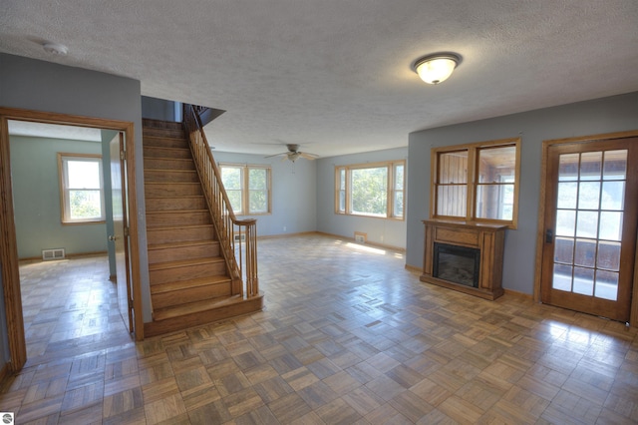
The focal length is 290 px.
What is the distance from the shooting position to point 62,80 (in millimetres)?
2287

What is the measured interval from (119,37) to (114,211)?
2.12 metres

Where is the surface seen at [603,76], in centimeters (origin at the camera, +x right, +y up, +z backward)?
(242, 116, -250)

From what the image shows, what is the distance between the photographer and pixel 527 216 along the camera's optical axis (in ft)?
12.1

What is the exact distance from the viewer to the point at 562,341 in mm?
2719

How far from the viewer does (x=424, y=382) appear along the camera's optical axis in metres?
2.14

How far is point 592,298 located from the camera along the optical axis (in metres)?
3.26

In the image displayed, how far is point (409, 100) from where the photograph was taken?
125 inches

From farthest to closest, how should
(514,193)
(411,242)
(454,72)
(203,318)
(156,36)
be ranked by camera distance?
(411,242)
(514,193)
(203,318)
(454,72)
(156,36)

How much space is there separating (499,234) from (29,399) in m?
4.74

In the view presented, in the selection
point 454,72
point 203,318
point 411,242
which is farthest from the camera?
point 411,242

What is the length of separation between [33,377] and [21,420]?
524mm

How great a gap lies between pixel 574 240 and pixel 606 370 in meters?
1.59

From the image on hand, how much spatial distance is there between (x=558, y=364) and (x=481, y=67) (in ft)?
8.05

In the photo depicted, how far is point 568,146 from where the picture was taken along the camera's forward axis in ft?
11.0

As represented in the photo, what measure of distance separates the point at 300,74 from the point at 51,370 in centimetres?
306

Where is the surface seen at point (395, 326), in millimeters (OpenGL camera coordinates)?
(779, -1166, -2998)

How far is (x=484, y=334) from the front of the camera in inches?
112

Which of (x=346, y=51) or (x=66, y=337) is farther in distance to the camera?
(x=66, y=337)

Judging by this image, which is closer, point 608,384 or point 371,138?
point 608,384

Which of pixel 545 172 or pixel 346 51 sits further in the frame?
pixel 545 172

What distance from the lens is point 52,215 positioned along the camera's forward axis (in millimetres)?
5738

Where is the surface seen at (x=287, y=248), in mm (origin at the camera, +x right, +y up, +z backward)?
(-730, -846, -6824)
